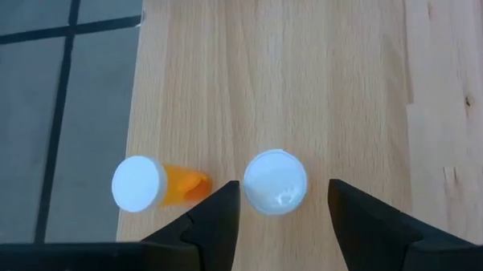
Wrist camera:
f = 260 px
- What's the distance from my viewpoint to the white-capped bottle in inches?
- 4.1 inches.
